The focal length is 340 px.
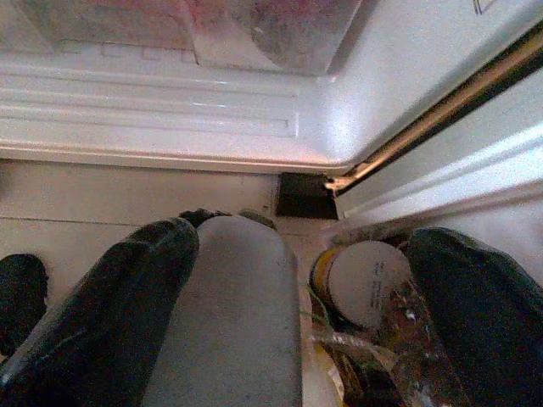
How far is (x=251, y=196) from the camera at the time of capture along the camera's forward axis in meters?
0.530

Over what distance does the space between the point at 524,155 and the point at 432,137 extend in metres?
0.077

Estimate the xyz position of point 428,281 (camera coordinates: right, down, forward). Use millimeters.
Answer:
(43, 22, 93)

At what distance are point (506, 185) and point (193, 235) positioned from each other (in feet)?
0.434

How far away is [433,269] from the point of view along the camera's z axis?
92 mm

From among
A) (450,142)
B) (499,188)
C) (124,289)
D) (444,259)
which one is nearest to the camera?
(124,289)

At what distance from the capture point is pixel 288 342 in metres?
0.110

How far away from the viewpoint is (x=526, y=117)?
0.456 ft

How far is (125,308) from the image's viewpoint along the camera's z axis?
64mm

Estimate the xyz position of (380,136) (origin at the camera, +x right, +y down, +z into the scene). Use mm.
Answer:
(95, -56, 300)

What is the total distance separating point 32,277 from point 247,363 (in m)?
0.518

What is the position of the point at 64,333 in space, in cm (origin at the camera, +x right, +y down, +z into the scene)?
(-3.4, 2.2, 5.7)

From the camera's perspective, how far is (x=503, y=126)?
0.150 meters

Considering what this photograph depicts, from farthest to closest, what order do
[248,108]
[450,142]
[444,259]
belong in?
1. [248,108]
2. [450,142]
3. [444,259]

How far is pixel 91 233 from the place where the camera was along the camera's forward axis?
521mm

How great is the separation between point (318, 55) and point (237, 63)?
0.095 metres

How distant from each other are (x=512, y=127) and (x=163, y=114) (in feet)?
1.155

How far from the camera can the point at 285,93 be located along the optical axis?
417 mm

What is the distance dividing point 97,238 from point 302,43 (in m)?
0.405

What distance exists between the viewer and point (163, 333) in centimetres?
8.2

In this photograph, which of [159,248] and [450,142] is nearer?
[159,248]

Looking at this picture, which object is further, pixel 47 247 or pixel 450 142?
pixel 47 247

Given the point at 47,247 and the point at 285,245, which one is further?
the point at 47,247
